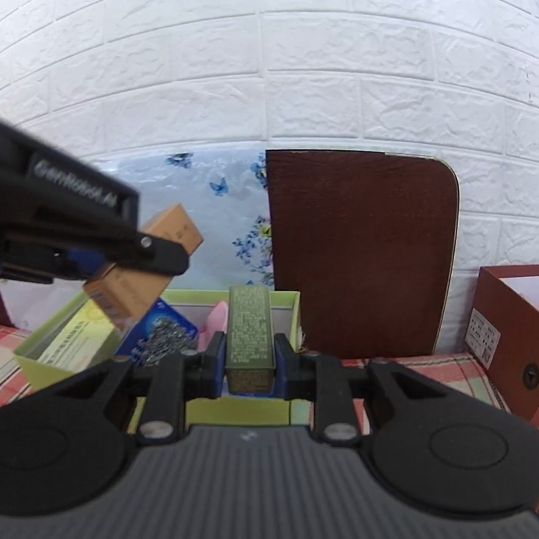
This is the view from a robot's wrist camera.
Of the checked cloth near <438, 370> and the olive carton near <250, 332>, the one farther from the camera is the checked cloth.
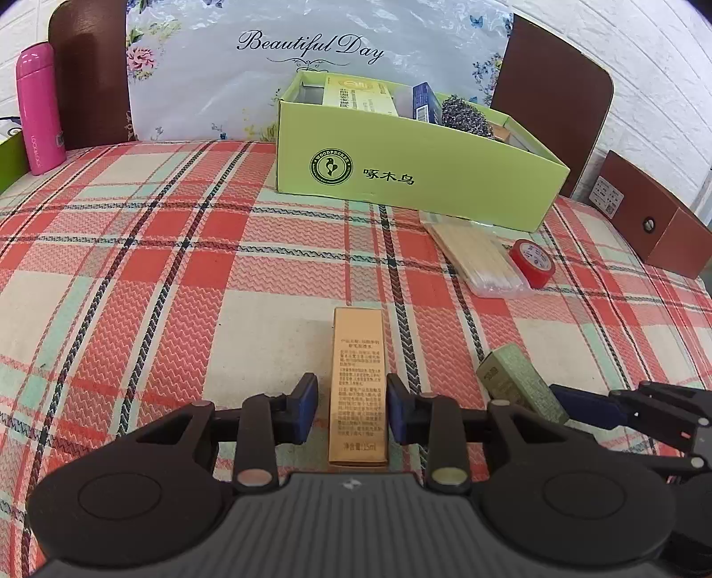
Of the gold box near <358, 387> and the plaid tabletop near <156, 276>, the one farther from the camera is the plaid tabletop.
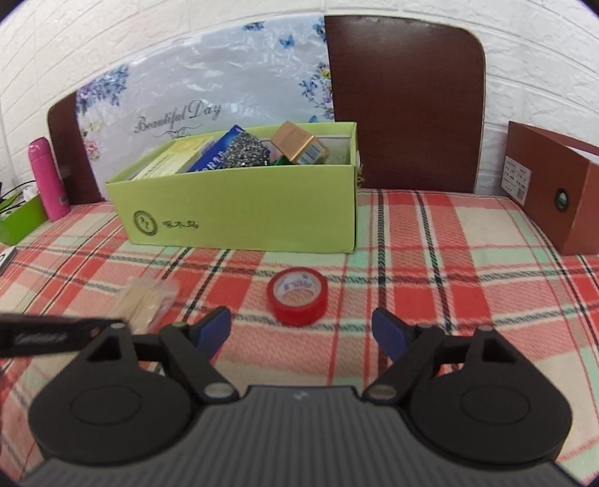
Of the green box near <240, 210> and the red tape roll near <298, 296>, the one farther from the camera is the green box.
